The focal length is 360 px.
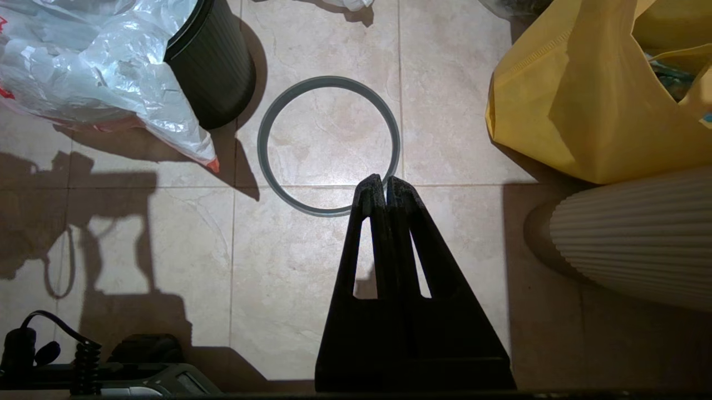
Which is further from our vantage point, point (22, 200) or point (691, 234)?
point (22, 200)

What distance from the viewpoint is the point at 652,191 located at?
0.377 m

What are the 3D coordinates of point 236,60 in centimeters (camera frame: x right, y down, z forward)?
(-18.5, -21.4, 55.4)

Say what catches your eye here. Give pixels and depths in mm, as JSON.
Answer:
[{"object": "bin", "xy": [214, 73], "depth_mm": 514}]

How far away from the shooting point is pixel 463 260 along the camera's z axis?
631 millimetres

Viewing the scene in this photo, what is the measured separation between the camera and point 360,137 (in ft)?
2.154

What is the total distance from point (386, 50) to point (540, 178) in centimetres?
36.9

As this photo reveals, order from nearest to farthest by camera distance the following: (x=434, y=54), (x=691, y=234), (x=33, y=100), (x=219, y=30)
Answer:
1. (x=691, y=234)
2. (x=33, y=100)
3. (x=219, y=30)
4. (x=434, y=54)

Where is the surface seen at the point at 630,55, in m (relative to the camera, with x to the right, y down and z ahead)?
(0.258, -0.135, 0.334)

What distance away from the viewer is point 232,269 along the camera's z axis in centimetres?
63.1

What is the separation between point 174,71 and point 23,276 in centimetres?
50.0

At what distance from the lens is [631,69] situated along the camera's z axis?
342 mm

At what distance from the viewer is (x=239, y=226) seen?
0.640 m

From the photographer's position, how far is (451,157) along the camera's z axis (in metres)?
0.651

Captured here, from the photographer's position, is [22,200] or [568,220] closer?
[568,220]

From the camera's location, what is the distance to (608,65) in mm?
429

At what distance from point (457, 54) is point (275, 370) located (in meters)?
0.655

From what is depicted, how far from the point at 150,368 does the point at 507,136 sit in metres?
0.613
